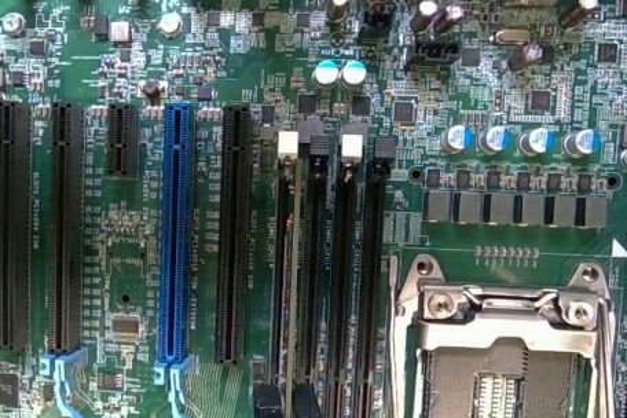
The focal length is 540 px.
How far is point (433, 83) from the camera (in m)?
0.19
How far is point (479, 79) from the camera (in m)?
0.19
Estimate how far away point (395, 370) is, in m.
0.19
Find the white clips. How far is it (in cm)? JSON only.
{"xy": [285, 143], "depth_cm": 17.6}
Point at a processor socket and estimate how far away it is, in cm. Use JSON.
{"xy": [495, 385], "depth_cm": 19.0}
